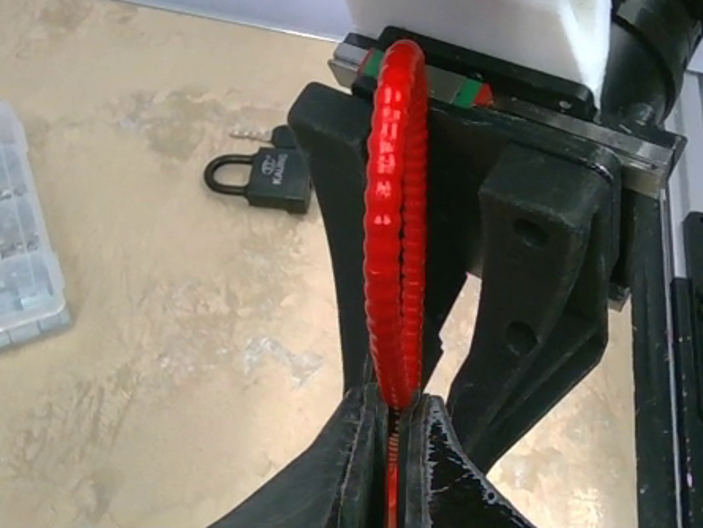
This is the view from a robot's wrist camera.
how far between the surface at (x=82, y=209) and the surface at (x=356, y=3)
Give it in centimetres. It's about 46.9 cm.
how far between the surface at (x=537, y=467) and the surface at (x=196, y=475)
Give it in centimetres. It's about 23.1 cm.
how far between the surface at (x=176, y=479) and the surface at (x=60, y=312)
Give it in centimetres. It's about 13.9 cm.
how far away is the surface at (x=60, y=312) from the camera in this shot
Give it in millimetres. Looks like 486 mm.
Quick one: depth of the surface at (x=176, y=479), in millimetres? Maybe 452 mm.
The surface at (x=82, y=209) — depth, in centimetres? Looks like 57.1 cm.
